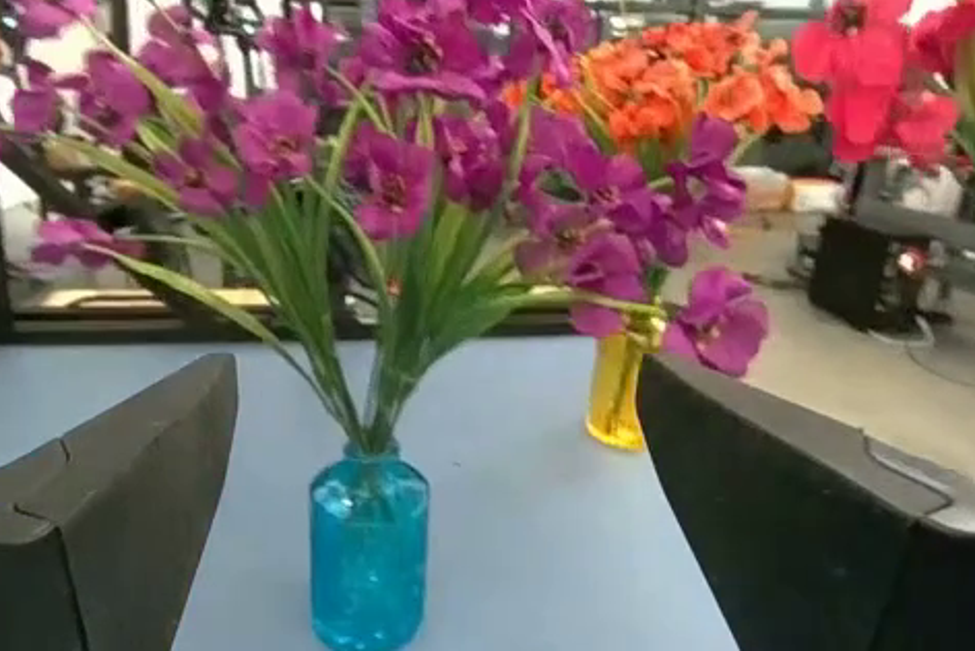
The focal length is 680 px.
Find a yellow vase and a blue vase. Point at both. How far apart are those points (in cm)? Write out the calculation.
Yellow vase: at (622, 350), depth ≈ 54.6 cm
Blue vase: at (368, 492), depth ≈ 33.6 cm
Offset across the image ≈ 20.5 cm
Depth offset = 54.6 - 33.6 = 21.0 cm
Total distance = √(offset across the image² + depth offset²) = √(20.5² + 21.0²) = 29.3 cm
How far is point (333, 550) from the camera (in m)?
0.345
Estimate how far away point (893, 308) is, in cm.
316.2
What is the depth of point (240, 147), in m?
0.260
